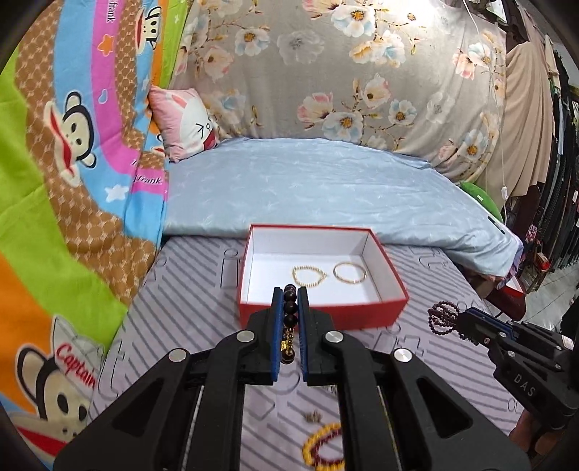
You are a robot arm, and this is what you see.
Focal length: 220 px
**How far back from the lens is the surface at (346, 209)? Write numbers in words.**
twenty-one inches

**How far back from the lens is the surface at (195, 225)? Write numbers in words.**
seventeen inches

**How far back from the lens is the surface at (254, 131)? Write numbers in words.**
forty-two inches

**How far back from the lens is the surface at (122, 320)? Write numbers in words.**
ten inches

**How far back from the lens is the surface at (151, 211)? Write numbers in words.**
seventeen inches

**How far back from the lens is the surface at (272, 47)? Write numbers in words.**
thirty inches

